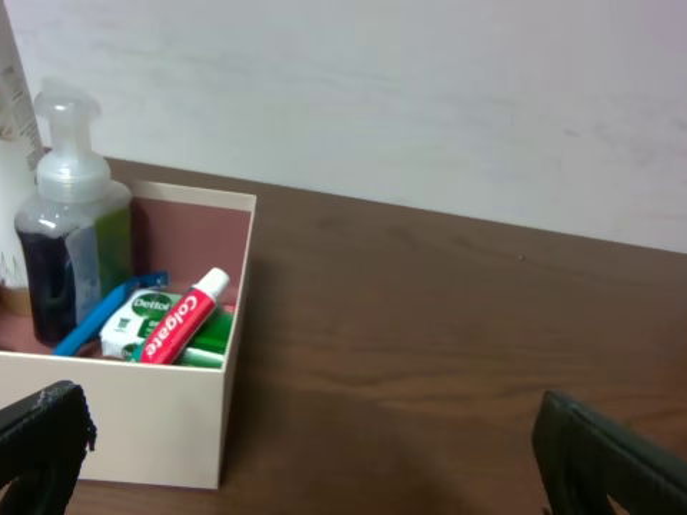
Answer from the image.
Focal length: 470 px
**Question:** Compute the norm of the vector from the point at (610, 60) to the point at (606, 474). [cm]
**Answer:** about 57.6 cm

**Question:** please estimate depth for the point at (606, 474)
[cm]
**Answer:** about 7.6 cm

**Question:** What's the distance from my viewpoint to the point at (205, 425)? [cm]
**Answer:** about 21.2 cm

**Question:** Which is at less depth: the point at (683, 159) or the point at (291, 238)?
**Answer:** the point at (291, 238)

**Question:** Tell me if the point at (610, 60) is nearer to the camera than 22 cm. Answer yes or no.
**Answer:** no

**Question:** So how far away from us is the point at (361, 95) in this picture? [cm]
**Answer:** about 54.9 cm

